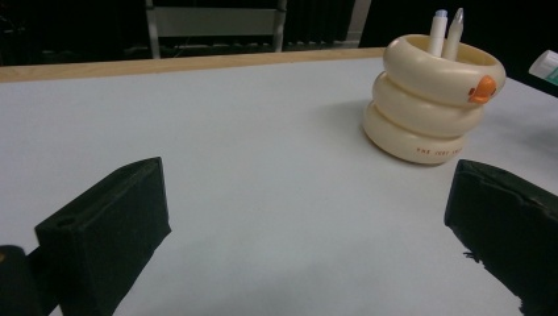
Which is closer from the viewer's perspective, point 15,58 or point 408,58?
point 408,58

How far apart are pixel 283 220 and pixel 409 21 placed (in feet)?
4.41

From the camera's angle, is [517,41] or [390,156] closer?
[390,156]

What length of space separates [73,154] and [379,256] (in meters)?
0.25

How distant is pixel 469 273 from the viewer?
7.56 inches

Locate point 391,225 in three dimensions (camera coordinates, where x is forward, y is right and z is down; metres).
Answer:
(0.216, 0.085, 0.051)

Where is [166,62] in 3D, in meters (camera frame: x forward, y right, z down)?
(0.437, -0.173, -0.148)

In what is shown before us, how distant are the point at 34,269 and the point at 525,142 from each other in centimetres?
45.8

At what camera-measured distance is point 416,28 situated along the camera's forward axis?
3.994ft

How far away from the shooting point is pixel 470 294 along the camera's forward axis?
0.18 meters

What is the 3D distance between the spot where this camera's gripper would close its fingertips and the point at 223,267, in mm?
95

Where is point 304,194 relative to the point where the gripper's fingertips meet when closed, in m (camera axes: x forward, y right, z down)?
(0.116, 0.011, 0.021)

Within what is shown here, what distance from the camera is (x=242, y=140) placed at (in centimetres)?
27.6

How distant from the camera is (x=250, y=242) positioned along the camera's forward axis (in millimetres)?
190

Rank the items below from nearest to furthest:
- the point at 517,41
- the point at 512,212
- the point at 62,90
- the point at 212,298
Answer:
the point at 512,212, the point at 212,298, the point at 62,90, the point at 517,41

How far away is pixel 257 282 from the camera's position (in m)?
0.17

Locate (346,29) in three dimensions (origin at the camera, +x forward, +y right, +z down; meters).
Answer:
(2.611, 0.622, -1.184)

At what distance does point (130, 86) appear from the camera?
32.9 cm

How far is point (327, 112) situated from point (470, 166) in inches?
10.48

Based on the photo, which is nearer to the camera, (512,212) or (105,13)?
(512,212)

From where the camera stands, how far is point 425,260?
7.73 inches

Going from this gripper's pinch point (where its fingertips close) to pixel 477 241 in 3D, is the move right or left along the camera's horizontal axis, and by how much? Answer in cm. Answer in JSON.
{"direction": "right", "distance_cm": 4.4}

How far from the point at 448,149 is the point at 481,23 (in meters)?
0.95

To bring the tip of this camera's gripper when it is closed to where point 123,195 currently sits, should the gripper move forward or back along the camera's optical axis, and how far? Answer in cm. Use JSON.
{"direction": "back", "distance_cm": 4.8}

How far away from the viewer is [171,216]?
19.8 cm

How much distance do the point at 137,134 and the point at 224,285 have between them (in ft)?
0.55

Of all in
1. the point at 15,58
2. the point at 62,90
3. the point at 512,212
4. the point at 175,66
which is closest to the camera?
the point at 512,212
